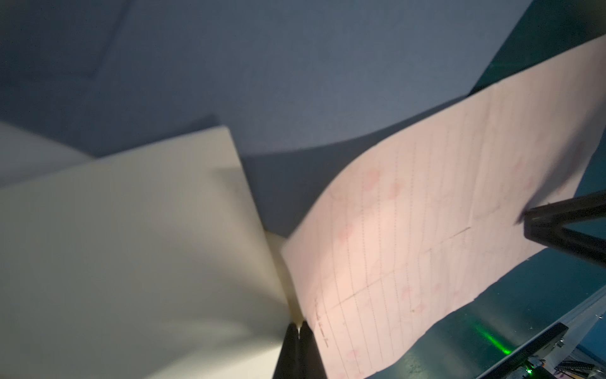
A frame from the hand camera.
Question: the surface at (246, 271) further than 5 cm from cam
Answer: yes

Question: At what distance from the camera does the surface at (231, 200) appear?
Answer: 6.2 cm

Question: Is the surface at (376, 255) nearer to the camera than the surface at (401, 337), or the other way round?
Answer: the surface at (376, 255)

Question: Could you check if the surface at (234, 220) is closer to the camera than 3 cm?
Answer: no

